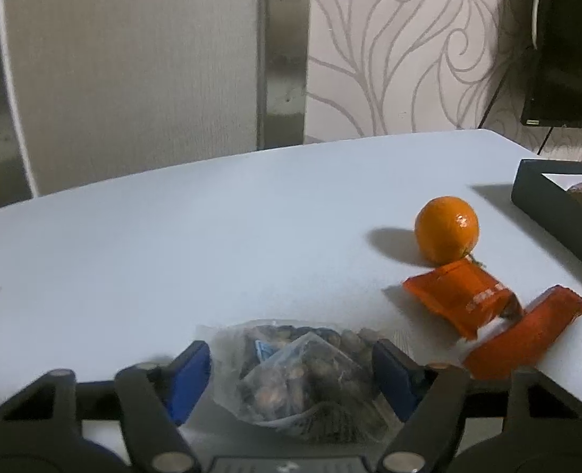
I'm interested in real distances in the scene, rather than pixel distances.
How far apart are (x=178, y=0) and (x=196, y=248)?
0.907 feet

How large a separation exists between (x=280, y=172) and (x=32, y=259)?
0.224 meters

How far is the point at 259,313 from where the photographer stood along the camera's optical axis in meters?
0.210

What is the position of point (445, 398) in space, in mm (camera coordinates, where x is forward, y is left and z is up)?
(82, -36, -37)

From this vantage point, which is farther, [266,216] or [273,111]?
[273,111]

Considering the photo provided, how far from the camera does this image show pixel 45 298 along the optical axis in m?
0.208

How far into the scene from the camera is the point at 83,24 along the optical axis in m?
0.319

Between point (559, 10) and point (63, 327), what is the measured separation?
82.8 cm

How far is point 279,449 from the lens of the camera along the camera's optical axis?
5.57 inches

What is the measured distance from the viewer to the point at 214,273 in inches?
9.29

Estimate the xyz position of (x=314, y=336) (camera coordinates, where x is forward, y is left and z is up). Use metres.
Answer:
(0.139, -0.009, -0.036)

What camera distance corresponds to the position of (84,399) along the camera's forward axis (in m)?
0.081

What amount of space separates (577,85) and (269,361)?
34.49 inches

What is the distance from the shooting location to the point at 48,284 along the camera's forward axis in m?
0.219

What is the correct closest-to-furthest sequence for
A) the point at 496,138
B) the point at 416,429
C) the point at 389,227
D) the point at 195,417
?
the point at 416,429
the point at 195,417
the point at 389,227
the point at 496,138

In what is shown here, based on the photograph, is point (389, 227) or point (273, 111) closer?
point (389, 227)

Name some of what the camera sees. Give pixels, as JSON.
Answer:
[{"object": "clear nut bag", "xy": [300, 377]}]

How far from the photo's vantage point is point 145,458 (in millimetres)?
59
